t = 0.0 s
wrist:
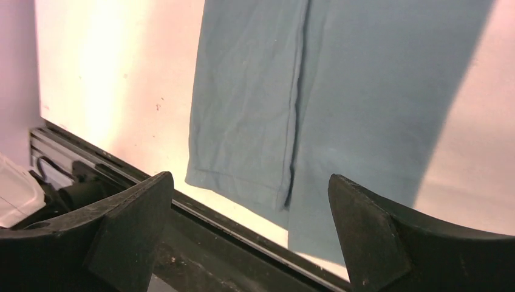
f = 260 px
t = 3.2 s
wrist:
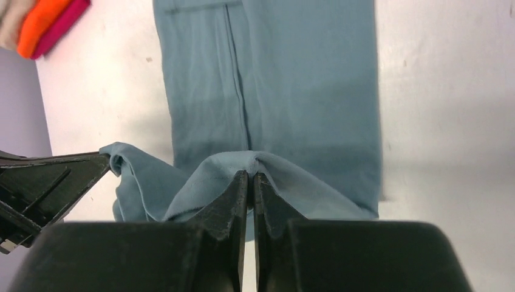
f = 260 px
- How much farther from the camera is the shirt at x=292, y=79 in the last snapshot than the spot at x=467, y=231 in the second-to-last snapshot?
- 0.190 meters
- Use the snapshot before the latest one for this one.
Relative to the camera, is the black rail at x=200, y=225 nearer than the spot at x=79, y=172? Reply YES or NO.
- YES
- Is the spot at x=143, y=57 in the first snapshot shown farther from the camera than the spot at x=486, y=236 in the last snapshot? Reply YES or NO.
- YES
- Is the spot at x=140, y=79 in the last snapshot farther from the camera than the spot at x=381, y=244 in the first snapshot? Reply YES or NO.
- YES
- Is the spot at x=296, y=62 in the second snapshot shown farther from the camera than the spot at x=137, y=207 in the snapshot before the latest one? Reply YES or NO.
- YES
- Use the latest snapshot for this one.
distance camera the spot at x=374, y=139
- 0.225 meters
